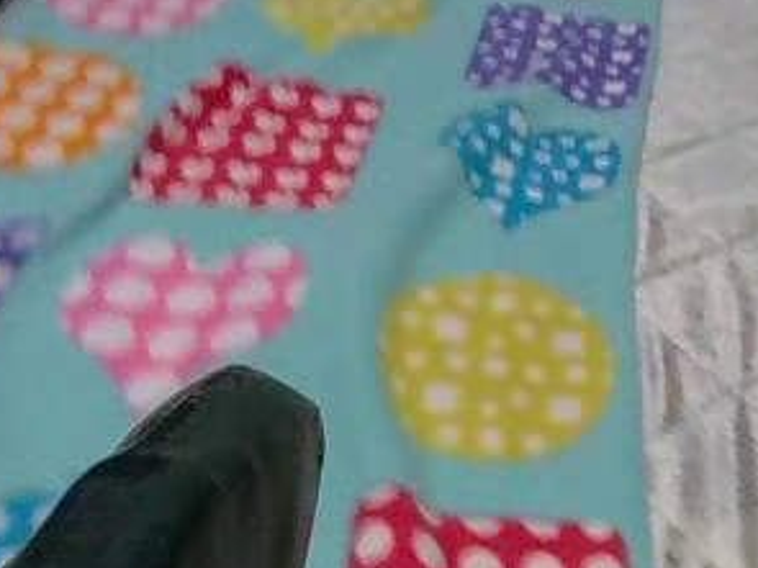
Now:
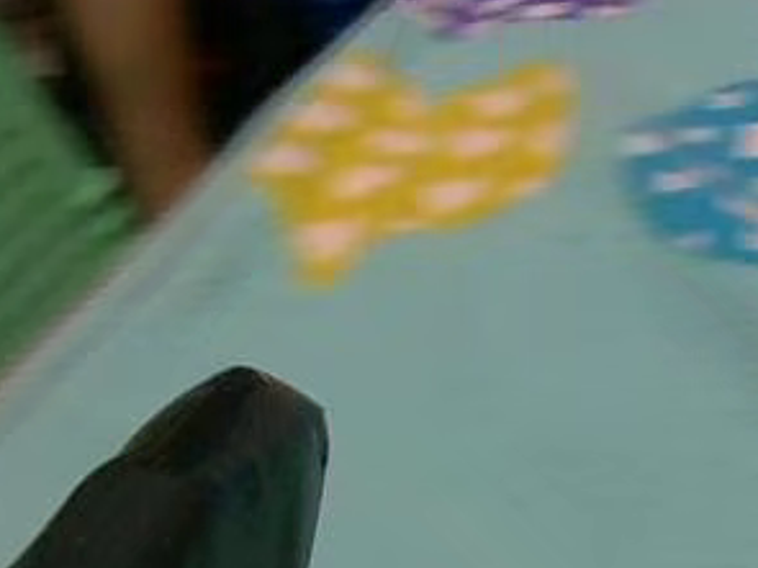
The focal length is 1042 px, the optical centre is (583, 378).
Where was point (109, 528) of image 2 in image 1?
on the gripper
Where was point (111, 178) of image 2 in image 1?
out of view
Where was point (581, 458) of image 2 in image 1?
out of view
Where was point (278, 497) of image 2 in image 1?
on the gripper
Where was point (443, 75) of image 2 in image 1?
out of view
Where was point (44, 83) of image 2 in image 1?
out of view
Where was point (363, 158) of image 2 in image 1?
out of view
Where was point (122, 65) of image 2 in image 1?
out of view
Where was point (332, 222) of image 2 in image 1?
out of view
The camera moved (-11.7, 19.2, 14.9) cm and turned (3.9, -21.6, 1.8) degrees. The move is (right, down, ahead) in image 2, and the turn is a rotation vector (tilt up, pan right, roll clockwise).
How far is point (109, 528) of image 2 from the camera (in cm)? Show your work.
Same point in image 1: it moves with the camera, so can't triangulate
Depth by eye: about 6.8 cm
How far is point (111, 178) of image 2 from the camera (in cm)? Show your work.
Same point in image 1: out of view, so can't triangulate
Depth by eye: about 96.5 cm
